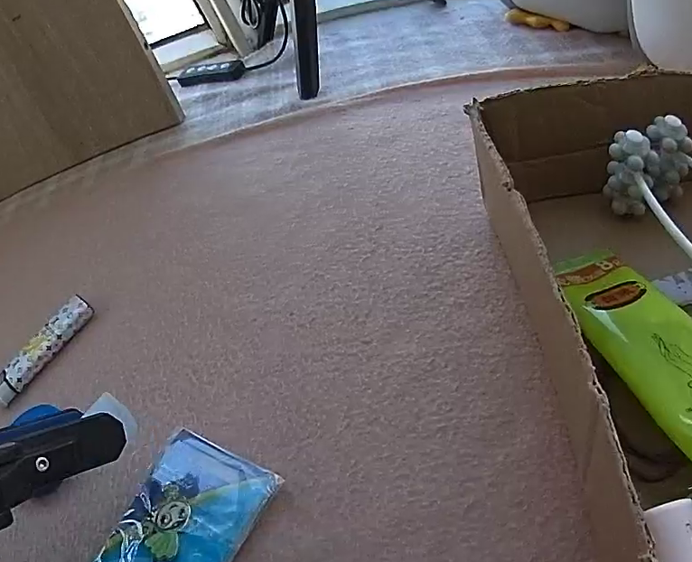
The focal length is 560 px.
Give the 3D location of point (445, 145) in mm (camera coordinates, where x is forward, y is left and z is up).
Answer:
(331, -62, 83)

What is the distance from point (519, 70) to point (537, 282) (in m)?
0.24

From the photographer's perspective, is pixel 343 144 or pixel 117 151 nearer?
pixel 343 144

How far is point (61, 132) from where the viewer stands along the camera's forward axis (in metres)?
0.44

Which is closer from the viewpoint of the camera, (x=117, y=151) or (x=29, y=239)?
(x=29, y=239)

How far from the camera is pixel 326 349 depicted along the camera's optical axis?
0.25 metres

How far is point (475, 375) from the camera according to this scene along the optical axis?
224 millimetres

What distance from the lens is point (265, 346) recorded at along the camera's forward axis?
0.853ft

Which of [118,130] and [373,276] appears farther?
[118,130]

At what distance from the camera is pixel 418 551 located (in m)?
0.18

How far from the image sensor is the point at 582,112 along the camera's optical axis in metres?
0.24

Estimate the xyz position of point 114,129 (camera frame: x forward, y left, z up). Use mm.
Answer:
(448, 191, 141)

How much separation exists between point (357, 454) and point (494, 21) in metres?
0.40

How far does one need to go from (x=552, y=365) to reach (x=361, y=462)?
0.278ft

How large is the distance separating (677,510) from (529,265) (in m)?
0.10

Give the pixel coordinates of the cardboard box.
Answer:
[548, 311]

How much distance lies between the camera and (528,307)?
233 mm

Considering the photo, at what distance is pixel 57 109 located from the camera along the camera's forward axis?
430 mm
